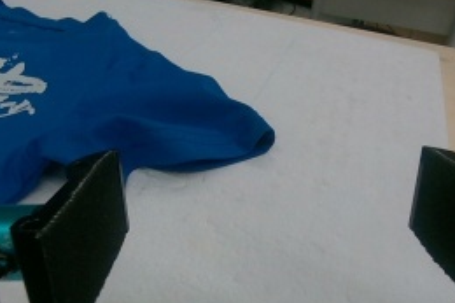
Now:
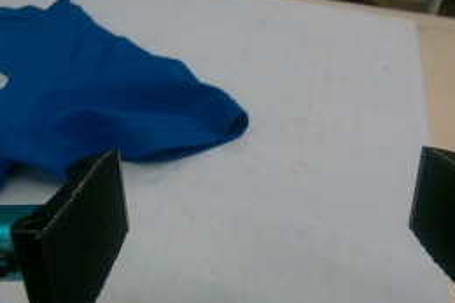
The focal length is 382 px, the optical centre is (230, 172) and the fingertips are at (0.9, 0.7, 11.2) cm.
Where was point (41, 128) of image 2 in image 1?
[78, 132]
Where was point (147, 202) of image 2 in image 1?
[175, 209]
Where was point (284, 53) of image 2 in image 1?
[310, 76]
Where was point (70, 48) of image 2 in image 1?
[106, 59]
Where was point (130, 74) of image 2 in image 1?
[162, 86]
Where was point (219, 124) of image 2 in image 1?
[246, 139]
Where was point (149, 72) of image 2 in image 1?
[180, 86]
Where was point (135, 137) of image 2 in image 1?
[166, 146]
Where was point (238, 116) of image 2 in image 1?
[265, 133]
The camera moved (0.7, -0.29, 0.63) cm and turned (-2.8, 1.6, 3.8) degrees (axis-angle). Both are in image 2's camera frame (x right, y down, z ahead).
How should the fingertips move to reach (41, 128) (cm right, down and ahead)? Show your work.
In image 1: (78, 132)
Lens distortion: small
With the camera's turn undone = (78, 132) rotated by (2.8, -1.6, -3.8) degrees = (62, 123)
Parallax in x = 62 − 41 = 21 px
Pixels from centre = 62 − 230 = -168 px
Depth = (focal length × move right − pixels from centre × move ahead) / parallax = (382 × 0.7 − (-168) × 0.63) / 21 = (267.4 − (-105.84)) / 21 = 373.24 / 21 = 17.8 cm
Right of the camera = (x − centre x) × depth / focal length = (41 − 230) × 17.8 / 382 = -8.8 cm
Down from the camera = (y − centre y) × depth / focal length = (128 − 172) × 17.8 / 382 = -2.1 cm
From the fingertips = (right, down, depth) − fingertips = (-8.8, -2.1, 17.8) − (0.9, 0.7, 11.2) = (-9.7, -2.8, 6.6) cm
Is that point where the fingertips would close? no
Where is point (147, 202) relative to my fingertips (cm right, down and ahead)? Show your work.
In image 1: (175, 209)
Lens distortion: small
With the camera's turn undone = (175, 209) rotated by (2.8, -1.6, -3.8) degrees = (166, 194)
Parallax in x = 166 − 147 = 19 px
Pixels from centre = 166 − 230 = -64 px
Depth = (focal length × move right − pixels from centre × move ahead) / parallax = (382 × 0.7 − (-64) × 0.63) / 19 = (267.4 − (-40.32)) / 19 = 307.72 / 19 = 16.2 cm
Right of the camera = (x − centre x) × depth / focal length = (147 − 230) × 16.2 / 382 = -3.5 cm
Down from the camera = (y − centre y) × depth / focal length = (202 − 172) × 16.2 / 382 = 1.3 cm
From the fingertips = (right, down, depth) − fingertips = (-3.5, 1.3, 16.2) − (0.9, 0.7, 11.2) = (-4.4, 0.6, 5.0) cm
Is that point where the fingertips would close? no
